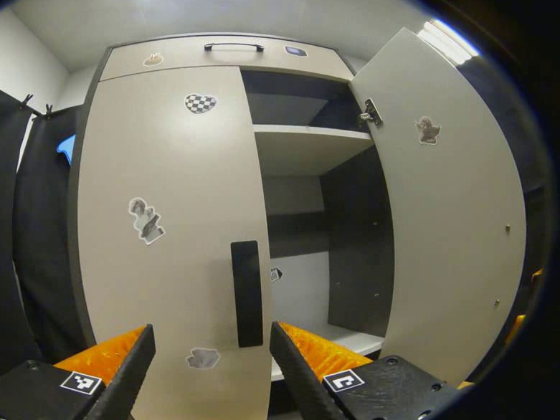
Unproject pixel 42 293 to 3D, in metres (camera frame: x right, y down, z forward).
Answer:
(-0.841, 0.343, 0.438)

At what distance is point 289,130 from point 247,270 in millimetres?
251

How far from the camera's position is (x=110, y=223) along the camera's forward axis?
8.84 inches

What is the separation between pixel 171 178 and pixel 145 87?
194 millimetres

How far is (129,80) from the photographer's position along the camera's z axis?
0.863 ft

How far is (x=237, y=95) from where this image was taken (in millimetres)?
322

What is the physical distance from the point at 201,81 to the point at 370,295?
1.785 feet

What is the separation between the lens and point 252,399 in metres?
0.248

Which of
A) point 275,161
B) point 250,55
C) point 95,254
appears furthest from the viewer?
point 275,161

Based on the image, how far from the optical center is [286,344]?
0.111 m

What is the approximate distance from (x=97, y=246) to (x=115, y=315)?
0.108 meters

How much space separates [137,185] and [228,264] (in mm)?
165

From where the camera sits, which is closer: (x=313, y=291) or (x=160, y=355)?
(x=160, y=355)

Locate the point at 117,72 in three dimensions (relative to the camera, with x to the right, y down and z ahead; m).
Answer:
(-0.253, -0.290, 0.258)

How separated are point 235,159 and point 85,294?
0.291 metres

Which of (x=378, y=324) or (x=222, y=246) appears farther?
(x=378, y=324)

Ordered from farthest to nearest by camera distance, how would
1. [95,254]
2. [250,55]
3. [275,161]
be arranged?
[275,161], [250,55], [95,254]

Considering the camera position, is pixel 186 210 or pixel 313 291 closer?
pixel 186 210

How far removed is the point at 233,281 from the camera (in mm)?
270

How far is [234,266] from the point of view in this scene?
0.842 ft

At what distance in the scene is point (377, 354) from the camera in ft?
1.121

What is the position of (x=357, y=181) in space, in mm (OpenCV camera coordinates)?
(169, -69, 473)

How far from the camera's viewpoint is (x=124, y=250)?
0.226m
